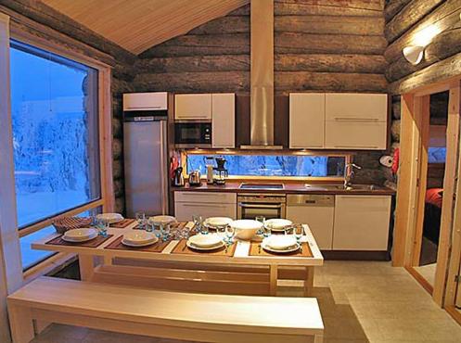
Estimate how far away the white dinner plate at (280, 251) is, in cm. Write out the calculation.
Edges: (261, 248), (300, 248)
Physical size ≈ 27.6 cm
Size in the image = 300 - 261 = 39 px
Focal length ≈ 330 px
Distance from the camera = focal length * physical size / size in the image = 330 * 27.6 / 39 = 233.5 cm
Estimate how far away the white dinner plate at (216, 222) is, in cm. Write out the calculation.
Edges: (203, 221), (232, 221)
Physical size ≈ 25.0 cm
Size in the image = 232 - 203 = 29 px
Distance from the camera = focal length * physical size / size in the image = 330 * 25.0 / 29 = 284.5 cm
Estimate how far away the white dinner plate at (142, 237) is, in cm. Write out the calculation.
Edges: (122, 238), (158, 238)
Physical size ≈ 27.2 cm
Size in the image = 158 - 122 = 36 px
Distance from the camera = focal length * physical size / size in the image = 330 * 27.2 / 36 = 249.3 cm
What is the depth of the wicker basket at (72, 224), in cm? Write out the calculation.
Edges: (54, 227), (91, 218)
Physical size ≈ 33.5 cm
Size in the image = sqrt((91 - 54)^2 + (227 - 218)^2) = 38 px
Distance from the camera = focal length * physical size / size in the image = 330 * 33.5 / 38 = 290.9 cm
